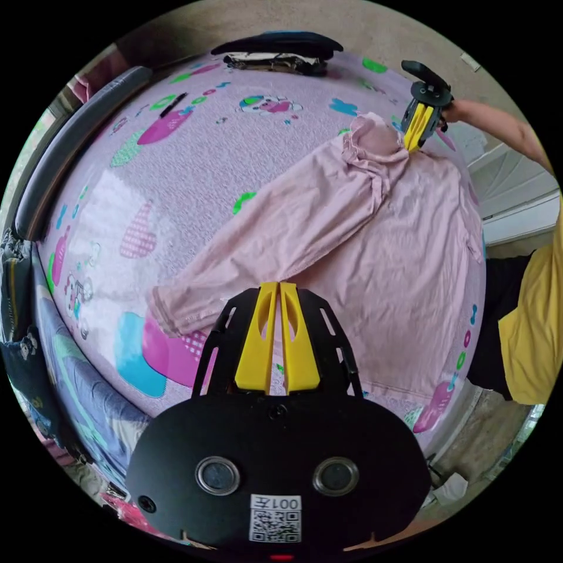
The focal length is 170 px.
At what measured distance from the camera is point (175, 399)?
0.20m

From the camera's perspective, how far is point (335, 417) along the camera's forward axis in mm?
43

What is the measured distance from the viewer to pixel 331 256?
233 mm

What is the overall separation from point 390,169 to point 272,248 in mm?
291

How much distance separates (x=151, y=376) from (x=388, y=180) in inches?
22.00

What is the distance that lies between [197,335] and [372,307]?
10.53 inches

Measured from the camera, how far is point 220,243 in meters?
0.23

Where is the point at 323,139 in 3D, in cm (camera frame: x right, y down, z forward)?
(8.3, -28.7, 25.3)

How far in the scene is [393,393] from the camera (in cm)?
21.7

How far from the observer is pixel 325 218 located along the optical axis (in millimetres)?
230

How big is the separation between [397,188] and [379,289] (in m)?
0.21

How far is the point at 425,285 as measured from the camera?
23.7cm

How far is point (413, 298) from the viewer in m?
0.23

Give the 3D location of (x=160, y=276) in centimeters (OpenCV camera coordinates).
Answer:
(-19.0, -0.9, 22.0)

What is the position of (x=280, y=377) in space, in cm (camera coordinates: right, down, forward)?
(-0.2, 13.9, 21.6)

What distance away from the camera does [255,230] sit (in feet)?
0.78

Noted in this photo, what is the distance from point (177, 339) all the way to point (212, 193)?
0.23 meters

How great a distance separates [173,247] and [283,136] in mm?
287
